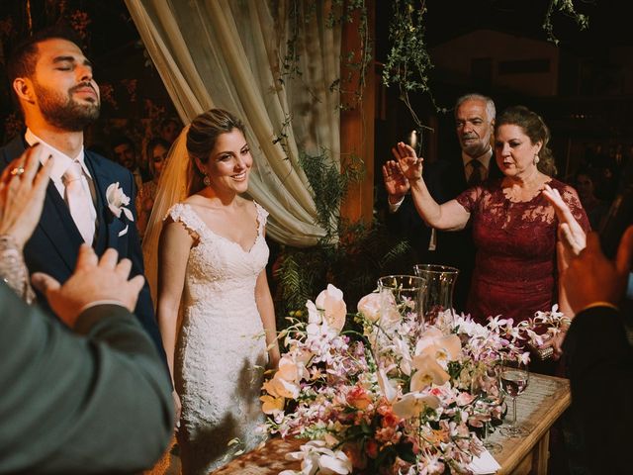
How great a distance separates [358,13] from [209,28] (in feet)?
2.96

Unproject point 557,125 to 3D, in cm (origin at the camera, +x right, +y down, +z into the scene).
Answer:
(391, -182, 970)

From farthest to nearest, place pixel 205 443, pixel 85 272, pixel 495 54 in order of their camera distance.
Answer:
1. pixel 495 54
2. pixel 205 443
3. pixel 85 272

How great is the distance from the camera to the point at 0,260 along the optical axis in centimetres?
99

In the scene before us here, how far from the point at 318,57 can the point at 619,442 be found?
104 inches

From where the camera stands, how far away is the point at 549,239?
280 cm

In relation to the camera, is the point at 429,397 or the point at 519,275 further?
the point at 519,275

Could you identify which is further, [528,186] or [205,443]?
[528,186]

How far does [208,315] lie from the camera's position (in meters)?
2.35

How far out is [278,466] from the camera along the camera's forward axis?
1.57 m

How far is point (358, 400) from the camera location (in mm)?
1333

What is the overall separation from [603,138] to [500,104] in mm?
2036

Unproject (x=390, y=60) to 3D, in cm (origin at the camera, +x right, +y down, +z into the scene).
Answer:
(37, -88, 298)

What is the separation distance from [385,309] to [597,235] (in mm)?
603

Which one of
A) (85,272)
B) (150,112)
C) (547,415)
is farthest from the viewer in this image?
(150,112)

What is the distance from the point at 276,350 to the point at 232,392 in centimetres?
24

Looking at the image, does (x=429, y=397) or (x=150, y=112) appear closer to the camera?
(x=429, y=397)

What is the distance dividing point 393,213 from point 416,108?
3837mm

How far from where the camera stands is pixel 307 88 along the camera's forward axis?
3182 millimetres

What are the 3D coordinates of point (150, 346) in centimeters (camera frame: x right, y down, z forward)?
(-23, 15, 84)

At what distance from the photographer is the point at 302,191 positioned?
3053 mm

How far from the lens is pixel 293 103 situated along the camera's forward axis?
10.4 feet

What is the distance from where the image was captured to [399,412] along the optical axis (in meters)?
1.24
